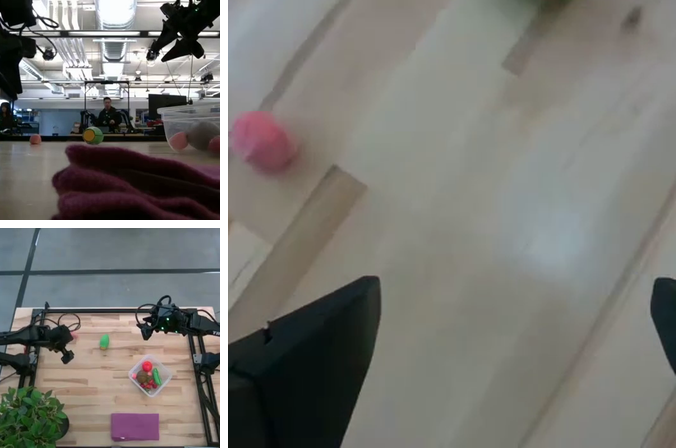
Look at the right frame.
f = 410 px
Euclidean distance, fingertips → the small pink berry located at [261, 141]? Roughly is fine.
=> 17 cm away.
